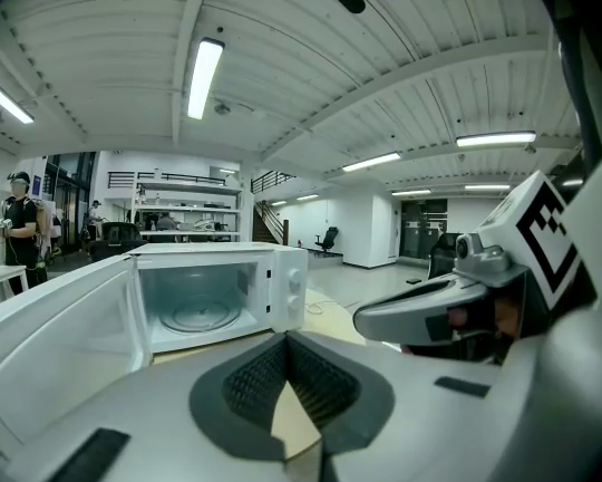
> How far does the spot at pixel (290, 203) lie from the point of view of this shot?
About 5.92 metres.
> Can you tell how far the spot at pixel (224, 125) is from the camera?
About 2.40 metres.
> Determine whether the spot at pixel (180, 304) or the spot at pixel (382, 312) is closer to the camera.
The spot at pixel (382, 312).
